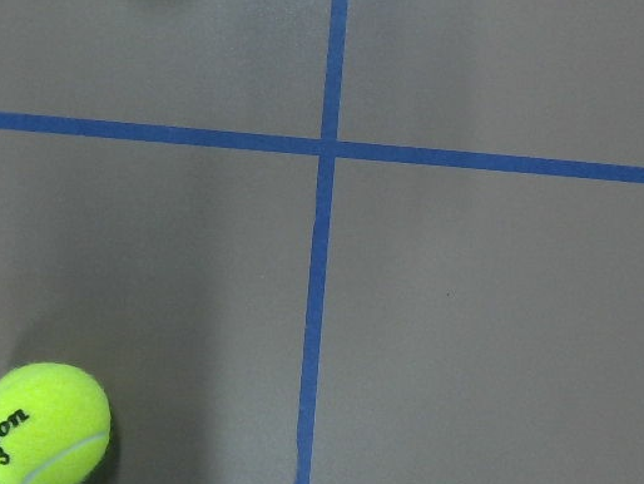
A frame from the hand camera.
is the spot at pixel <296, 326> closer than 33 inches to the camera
yes
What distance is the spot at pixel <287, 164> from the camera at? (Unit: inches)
about 14.0 inches
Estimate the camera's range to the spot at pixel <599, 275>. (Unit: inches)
about 14.5 inches
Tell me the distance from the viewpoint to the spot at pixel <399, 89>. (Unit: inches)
about 14.2 inches
